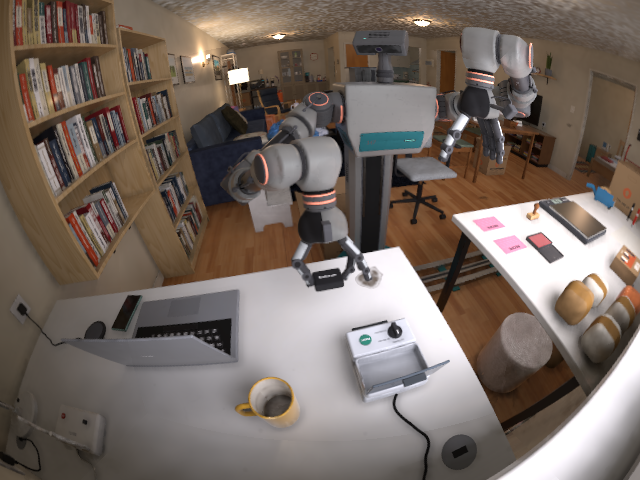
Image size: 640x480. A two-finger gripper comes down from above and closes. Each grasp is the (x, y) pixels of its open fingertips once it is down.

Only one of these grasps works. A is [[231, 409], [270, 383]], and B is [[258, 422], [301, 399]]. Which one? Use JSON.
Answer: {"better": "B", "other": "finger_hits_object"}

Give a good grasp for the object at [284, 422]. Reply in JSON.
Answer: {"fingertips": [[263, 423], [299, 398]]}

